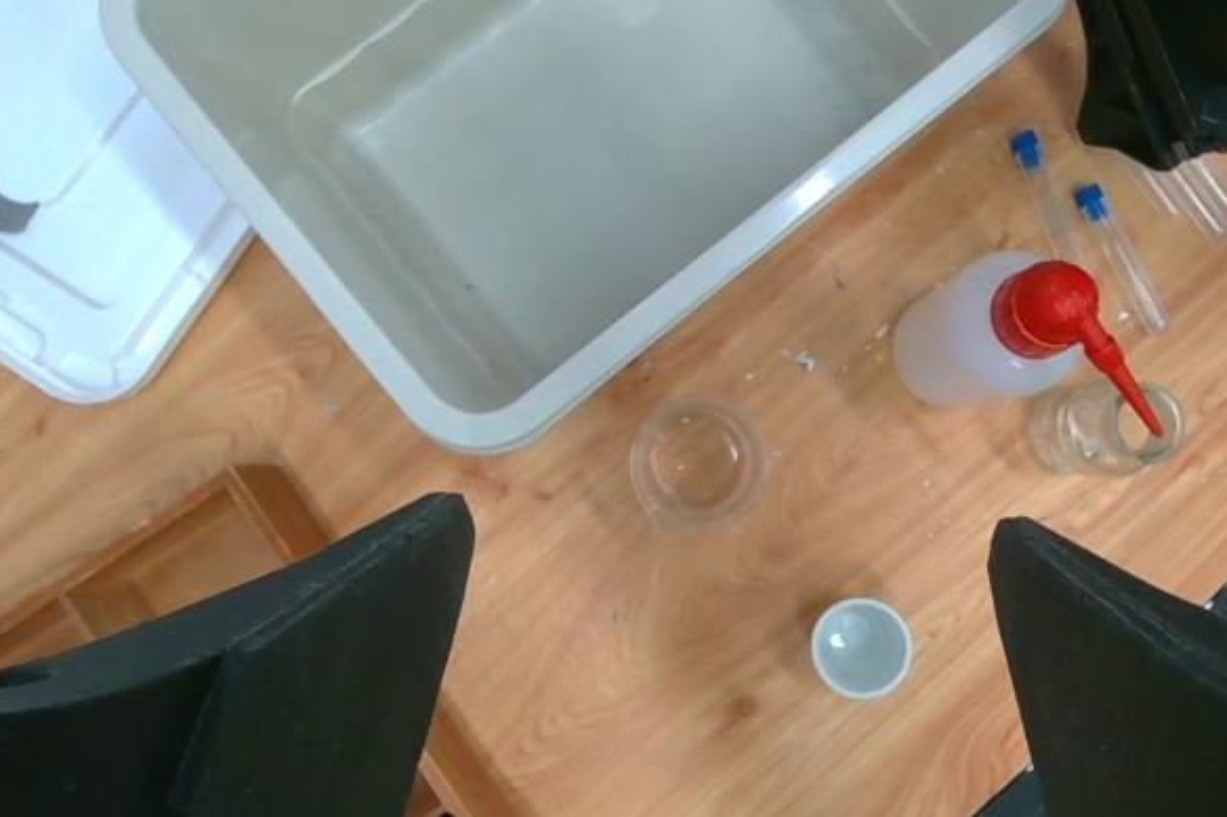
Is the 100 millimeters opening of the gripper too small for the white cup located at <860, 631>? Return a boolean.
Answer:
false
Pretend the robot grabs the white cup located at <860, 631> and brings it to the red nozzle located at <1045, 303>. Does the gripper carry it left or right in the frame?
Answer:
right
which direction does the test tube located at <1095, 208> need to be dragged to reach the white cup located at <860, 631>, right or left?
Answer:
left
If the white cup located at <860, 631> were slid to the squeeze bottle located at <994, 334>, which way would it move in the image, down or up?
Answer:
up
Looking from the red nozzle located at <1045, 303> in the image, is the white cup located at <860, 631> up or down?
Answer:
down
If the robot picked up the test tube located at <1095, 208> and set it down at the red nozzle located at <1045, 303>, would the object move farther from the camera or closer to the camera?
Answer:
closer
Which horizontal direction should the squeeze bottle located at <994, 334> be moved so that it is in the centre of the image, not off to one side?
Answer:
left
With respect to the picture, does the test tube located at <1095, 208> head down or up to reach the squeeze bottle located at <994, 334>?
Answer:
down
